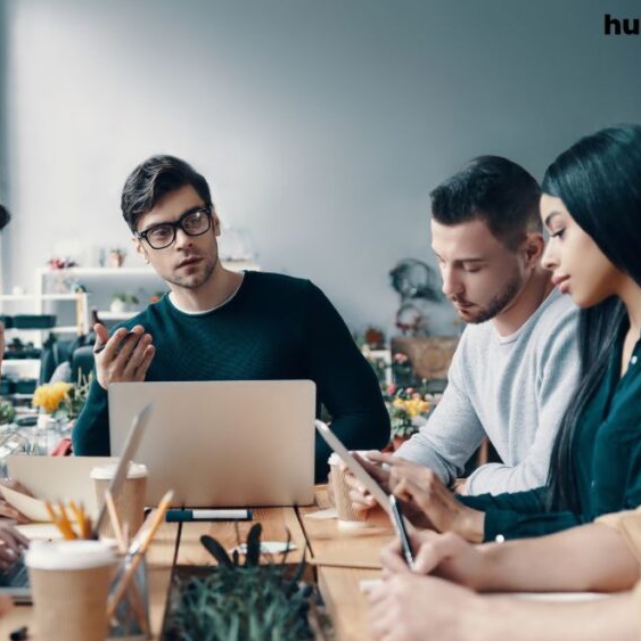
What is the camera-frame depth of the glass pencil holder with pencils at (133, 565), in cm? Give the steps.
Edges: (172, 491), (107, 622)
Actual span across the view ≈ 15.7 cm
Span in pixels = √((172 − 107)² + (622 − 491)²) = 146 px
Focal length ≈ 1250 px
Distance from the camera = focal length × actual span ÷ span in pixels = 1250 × 15.7 ÷ 146 = 134.4 cm
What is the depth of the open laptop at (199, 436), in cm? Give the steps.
Edges: (110, 446), (315, 443)
Actual span across the view ≈ 37.2 cm
Span in pixels = √((315 − 110)² + (446 − 443)²) = 205 px
Distance from the camera = focal length × actual span ÷ span in pixels = 1250 × 37.2 ÷ 205 = 226.8 cm
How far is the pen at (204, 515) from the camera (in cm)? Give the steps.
Edges: (166, 515), (253, 515)
Actual span across the view ≈ 15.4 cm
Span in pixels = 253 − 166 = 87 px
Distance from the camera = focal length × actual span ÷ span in pixels = 1250 × 15.4 ÷ 87 = 221.3 cm
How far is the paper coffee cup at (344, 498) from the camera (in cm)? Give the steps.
Edges: (330, 457), (357, 529)
Actual span across the view ≈ 12.9 cm
Span in pixels = √((357 − 330)² + (529 − 457)²) = 77 px
Distance from the camera = focal length × actual span ÷ span in pixels = 1250 × 12.9 ÷ 77 = 209.4 cm
